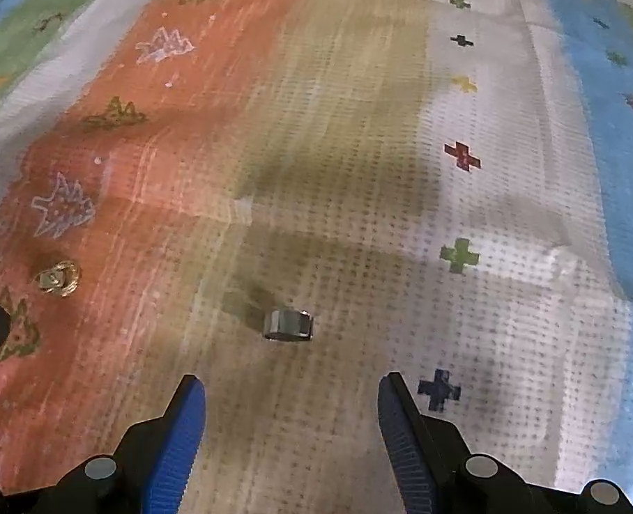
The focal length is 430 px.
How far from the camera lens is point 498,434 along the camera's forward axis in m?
0.141

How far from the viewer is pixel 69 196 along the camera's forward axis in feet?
0.629

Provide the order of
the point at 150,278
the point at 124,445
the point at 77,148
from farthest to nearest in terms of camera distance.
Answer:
the point at 77,148
the point at 150,278
the point at 124,445

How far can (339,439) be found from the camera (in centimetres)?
14.3

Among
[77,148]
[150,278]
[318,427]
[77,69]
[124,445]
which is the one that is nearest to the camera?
[124,445]

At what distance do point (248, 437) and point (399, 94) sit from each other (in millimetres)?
185

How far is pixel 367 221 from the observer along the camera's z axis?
0.180 meters

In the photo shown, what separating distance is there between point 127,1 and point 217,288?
26.6cm

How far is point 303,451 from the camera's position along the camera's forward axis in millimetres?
141

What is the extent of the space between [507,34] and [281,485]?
1.011 ft

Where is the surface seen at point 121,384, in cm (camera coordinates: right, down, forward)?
(-7.7, 5.0, 15.2)

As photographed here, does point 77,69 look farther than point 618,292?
Yes

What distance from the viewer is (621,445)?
0.442 ft

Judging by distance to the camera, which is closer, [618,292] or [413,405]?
[413,405]

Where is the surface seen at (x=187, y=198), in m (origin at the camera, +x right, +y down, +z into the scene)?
(-0.058, -0.027, 0.189)

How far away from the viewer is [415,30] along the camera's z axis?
0.251 metres

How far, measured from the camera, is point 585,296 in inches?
6.35

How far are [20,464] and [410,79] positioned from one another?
0.273 meters

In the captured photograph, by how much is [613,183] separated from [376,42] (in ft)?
0.537

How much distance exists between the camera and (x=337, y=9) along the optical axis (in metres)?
0.261

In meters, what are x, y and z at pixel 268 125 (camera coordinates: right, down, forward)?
(-0.024, -0.066, 0.209)

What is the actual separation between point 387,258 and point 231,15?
206 mm

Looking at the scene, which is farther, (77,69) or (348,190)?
(77,69)
